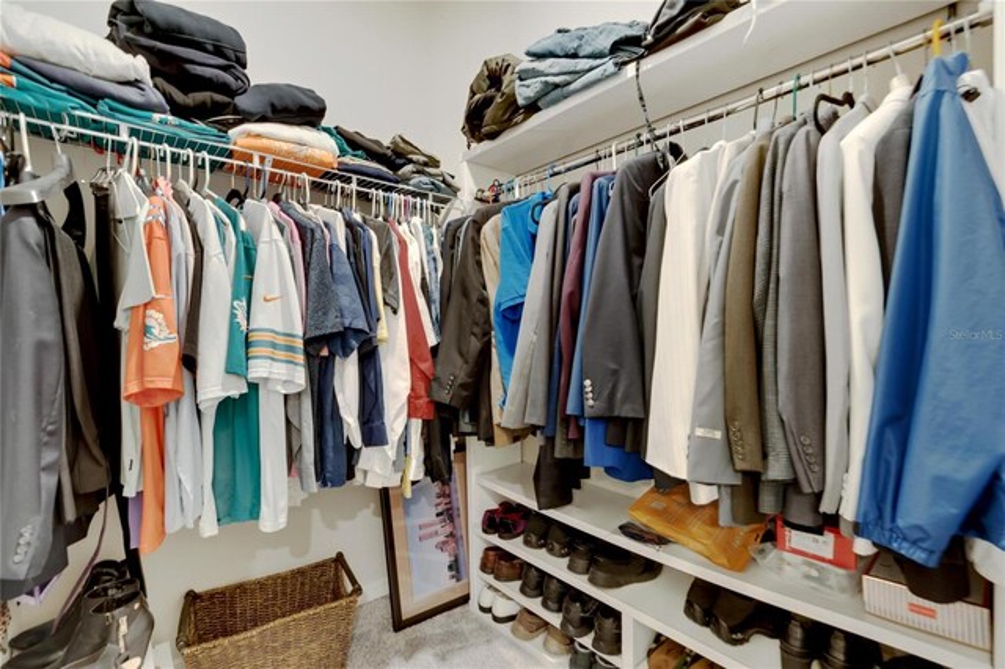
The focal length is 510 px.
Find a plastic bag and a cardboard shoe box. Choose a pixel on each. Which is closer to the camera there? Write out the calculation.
Plastic bag: at (696, 526), depth ≈ 143.5 cm
Cardboard shoe box: at (925, 611), depth ≈ 106.9 cm
Depths: 106.9 < 143.5
Answer: cardboard shoe box
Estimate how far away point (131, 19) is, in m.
1.495
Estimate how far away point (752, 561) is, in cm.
137.6
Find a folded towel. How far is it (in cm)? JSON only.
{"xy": [288, 135], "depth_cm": 156.7}
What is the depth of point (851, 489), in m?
0.915
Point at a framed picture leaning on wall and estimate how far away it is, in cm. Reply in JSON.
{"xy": [426, 547], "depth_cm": 212.0}
